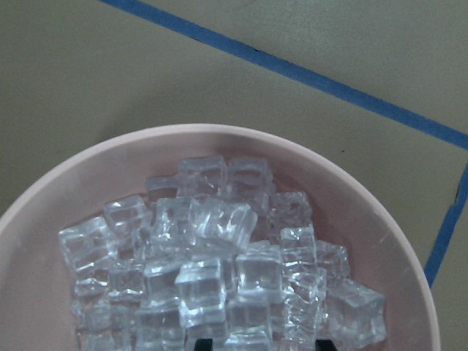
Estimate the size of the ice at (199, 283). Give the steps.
Real span ≈ 3.1 cm
Endpoints: (197, 261), (205, 323)
Span in the image = √((205 − 197)² + (323 − 261)²) = 63 px
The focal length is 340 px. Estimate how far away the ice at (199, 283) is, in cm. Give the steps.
Distance from the camera = focal length × real span / span in the image = 340 × 3.1 / 63 = 16.7 cm
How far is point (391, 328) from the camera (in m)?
0.166
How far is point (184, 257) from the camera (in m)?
0.172
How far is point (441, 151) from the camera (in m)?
0.237
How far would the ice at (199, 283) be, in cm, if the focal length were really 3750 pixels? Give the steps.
Distance from the camera = focal length × real span / span in the image = 3750 × 3.1 / 63 = 184.5 cm
